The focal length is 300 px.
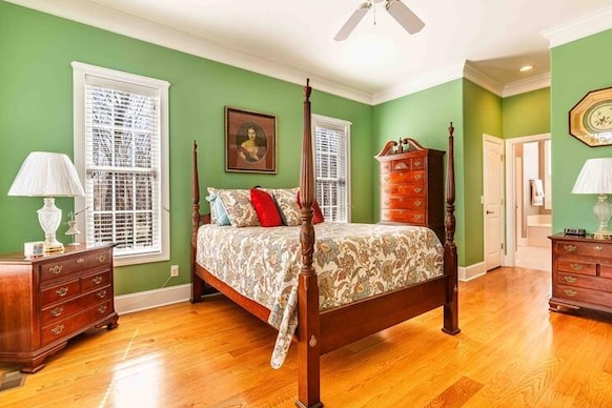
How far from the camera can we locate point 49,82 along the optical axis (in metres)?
2.64

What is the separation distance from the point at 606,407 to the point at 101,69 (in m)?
4.33

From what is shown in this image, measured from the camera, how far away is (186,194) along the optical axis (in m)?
3.35

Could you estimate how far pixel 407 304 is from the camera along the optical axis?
213cm

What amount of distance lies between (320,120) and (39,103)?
3.12 metres

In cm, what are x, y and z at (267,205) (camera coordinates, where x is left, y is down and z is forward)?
(38, 1, 310)

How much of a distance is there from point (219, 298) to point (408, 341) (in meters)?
2.08

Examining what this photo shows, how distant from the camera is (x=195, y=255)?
330cm

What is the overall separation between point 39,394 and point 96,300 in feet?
2.59

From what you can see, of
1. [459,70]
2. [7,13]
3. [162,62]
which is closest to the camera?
[7,13]

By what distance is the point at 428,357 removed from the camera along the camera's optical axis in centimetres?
210

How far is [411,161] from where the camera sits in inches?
158

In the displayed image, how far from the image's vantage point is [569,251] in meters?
2.78

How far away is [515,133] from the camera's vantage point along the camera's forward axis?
4511 mm

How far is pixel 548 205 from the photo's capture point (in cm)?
728

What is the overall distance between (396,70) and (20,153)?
13.8 ft

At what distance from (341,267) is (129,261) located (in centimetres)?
230

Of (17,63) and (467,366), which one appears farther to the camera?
(17,63)

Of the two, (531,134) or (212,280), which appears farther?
(531,134)

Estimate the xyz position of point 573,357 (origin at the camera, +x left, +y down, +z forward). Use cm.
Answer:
(-185, 105, 203)

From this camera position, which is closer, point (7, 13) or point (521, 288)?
point (7, 13)

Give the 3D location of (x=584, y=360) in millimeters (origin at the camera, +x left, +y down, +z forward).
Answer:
(-1882, 1053, 1984)

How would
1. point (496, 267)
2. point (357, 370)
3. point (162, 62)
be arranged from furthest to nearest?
point (496, 267), point (162, 62), point (357, 370)
